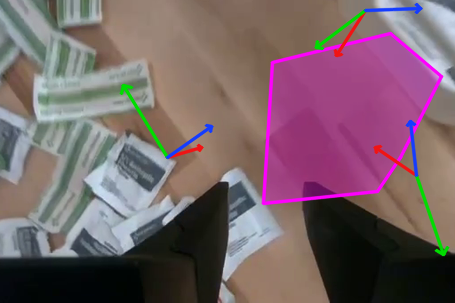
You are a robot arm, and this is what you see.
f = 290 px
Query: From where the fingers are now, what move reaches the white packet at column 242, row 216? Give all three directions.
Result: left: 1.2 cm, then down: 6.0 cm, then forward: 7.3 cm
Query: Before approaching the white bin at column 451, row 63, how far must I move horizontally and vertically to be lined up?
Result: right: 6.9 cm, then up: 4.6 cm
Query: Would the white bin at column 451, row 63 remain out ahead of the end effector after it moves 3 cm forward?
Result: no
